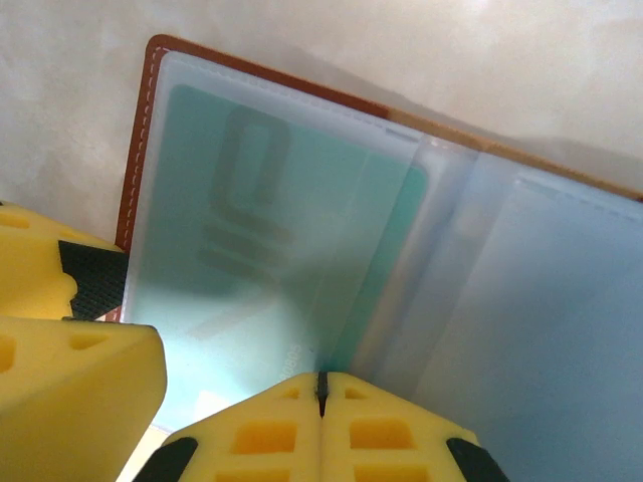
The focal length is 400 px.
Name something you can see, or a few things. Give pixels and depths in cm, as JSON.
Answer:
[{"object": "teal credit card", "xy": [251, 251], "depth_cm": 8.4}]

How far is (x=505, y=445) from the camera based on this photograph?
0.247ft

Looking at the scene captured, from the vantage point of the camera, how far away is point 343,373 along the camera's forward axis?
8.9cm

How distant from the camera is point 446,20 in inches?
2.84

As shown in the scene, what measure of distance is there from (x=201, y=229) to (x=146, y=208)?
1.4 centimetres

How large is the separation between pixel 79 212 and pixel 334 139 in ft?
0.285

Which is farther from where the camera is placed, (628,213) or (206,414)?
(206,414)

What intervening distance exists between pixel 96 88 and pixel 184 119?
44mm

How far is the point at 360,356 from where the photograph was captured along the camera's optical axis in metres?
0.082

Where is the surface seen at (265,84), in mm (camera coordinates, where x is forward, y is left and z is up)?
(76, 11, 31)

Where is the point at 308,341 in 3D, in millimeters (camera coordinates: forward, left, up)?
(86, 3, -21)

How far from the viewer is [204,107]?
0.079 m

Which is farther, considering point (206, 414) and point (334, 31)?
point (206, 414)

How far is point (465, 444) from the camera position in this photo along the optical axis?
6.1 cm

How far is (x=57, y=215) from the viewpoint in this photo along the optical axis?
0.396ft

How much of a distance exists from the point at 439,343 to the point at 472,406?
0.014 metres

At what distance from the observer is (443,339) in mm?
73

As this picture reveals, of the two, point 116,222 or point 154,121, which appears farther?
point 116,222
